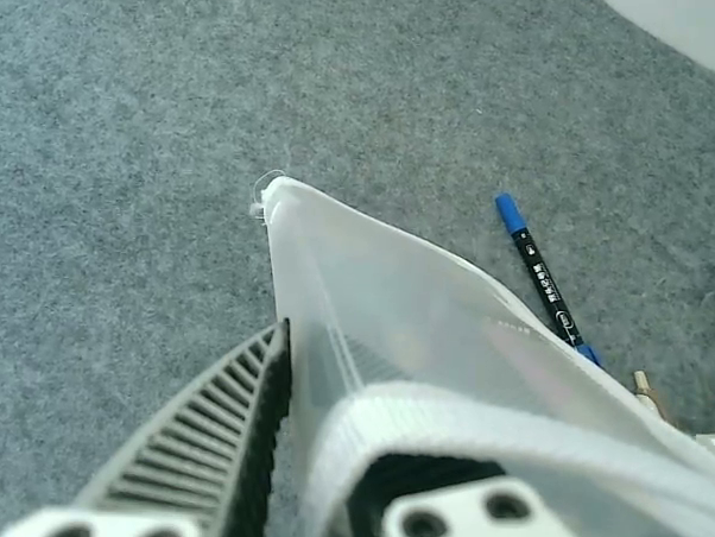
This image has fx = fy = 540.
Prompt: Tell me how far into the scene pixel 295,149 sits, measured from the camera. Give it in cm. No need to be exact.
Response: 34

Prompt: depth from camera for pixel 390,62
Give it in cm. No need to be exact.
Response: 38

Prompt: Camera distance of pixel 469,238 in cm? No need to be exact.
Response: 34

Prompt: What's the camera depth reading for pixel 331,24 in cm? No need to be exact.
Response: 38

Prompt: Could you check if pixel 247,289 is closer to the camera than 10 centimeters? (Y/N)
Response: N

Prompt: Where along the depth axis is pixel 479,184, counting from the camera in cm? No need to be exact.
Response: 35

Prompt: How far off is pixel 353,73 from whoever took this picture in cm? No need to be exact.
Response: 37

